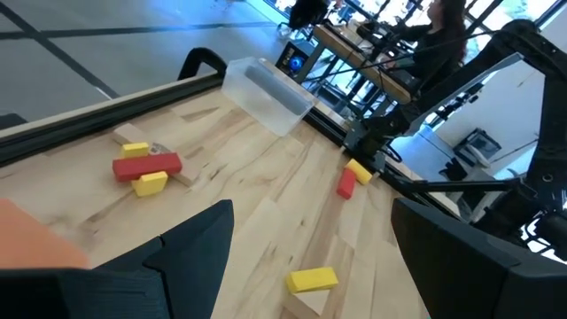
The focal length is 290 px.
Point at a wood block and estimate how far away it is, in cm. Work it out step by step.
Pixel: (363, 174)
Edge pixels: (349, 162), (369, 182)
Span in pixels = √((369 - 349)² + (182 - 162)²) = 28 px
Actual span ≈ 6.4 cm
Depth = focal length · actual span / span in pixels = 290 · 6.4 / 28 = 66.3 cm
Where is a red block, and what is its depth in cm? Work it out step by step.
Pixel: (133, 167)
Edge pixels: (114, 171), (180, 163)
Span in pixels = √((180 - 114)² + (171 - 163)²) = 66 px
Actual span ≈ 7.6 cm
Depth = focal length · actual span / span in pixels = 290 · 7.6 / 66 = 33.4 cm
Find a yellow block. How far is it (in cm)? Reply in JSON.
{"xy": [314, 279], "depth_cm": 37.5}
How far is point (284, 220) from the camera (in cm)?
44.8
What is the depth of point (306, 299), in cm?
33.1
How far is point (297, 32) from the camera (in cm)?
425.7
